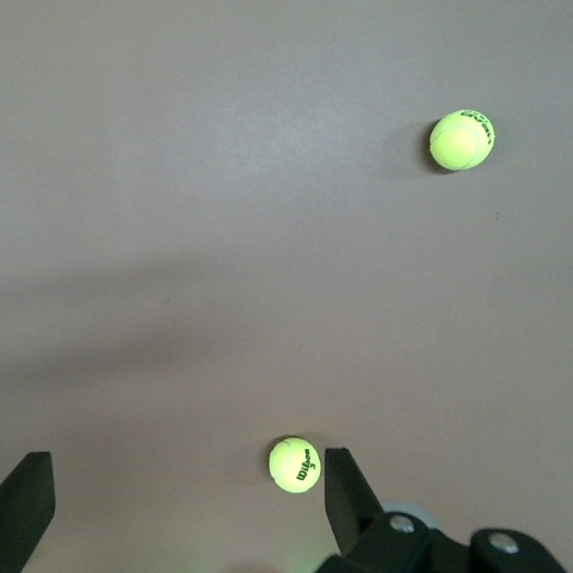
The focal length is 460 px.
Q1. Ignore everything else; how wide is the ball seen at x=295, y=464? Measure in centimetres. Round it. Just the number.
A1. 7

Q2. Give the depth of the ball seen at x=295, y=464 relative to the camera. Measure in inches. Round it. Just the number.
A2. 23

